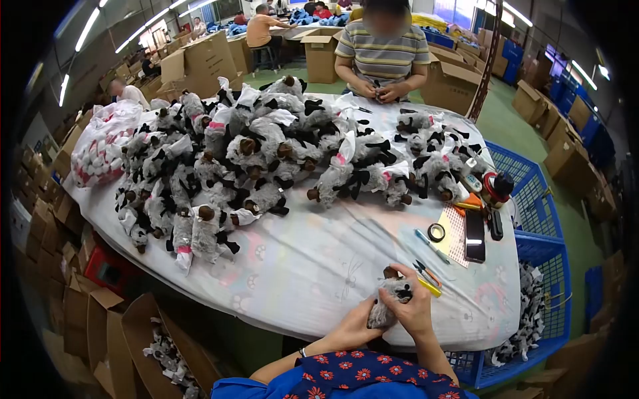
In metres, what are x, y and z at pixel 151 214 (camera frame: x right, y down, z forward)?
(-0.569, 0.028, 0.497)

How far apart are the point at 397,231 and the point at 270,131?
0.43 m

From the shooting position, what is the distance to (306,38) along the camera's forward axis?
188.7cm

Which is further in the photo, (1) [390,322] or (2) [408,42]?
(2) [408,42]

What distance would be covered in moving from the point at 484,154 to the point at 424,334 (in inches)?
30.80

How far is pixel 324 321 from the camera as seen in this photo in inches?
16.07

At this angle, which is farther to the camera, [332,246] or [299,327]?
[332,246]

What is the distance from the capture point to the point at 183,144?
1.856ft

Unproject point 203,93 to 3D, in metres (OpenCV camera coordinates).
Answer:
(-0.904, -0.848, 1.178)

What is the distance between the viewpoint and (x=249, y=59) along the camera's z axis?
279.2cm

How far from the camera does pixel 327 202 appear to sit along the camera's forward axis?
0.53 metres

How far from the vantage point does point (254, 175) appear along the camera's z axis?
51.3 centimetres

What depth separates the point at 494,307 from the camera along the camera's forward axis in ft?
1.23

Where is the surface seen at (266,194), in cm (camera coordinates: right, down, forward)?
(-15.6, -2.9, 54.1)

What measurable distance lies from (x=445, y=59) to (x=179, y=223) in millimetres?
2997

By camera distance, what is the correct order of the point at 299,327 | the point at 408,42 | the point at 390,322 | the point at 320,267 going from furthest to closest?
the point at 408,42, the point at 320,267, the point at 299,327, the point at 390,322

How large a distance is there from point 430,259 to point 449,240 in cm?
9.3

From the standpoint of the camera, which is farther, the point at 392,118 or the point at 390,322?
the point at 392,118

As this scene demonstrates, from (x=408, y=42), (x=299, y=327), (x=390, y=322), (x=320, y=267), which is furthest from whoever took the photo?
(x=408, y=42)

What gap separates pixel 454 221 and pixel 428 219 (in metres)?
0.10

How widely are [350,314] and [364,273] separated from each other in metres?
0.15

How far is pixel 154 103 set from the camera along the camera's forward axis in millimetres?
1507

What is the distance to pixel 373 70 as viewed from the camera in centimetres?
80.5
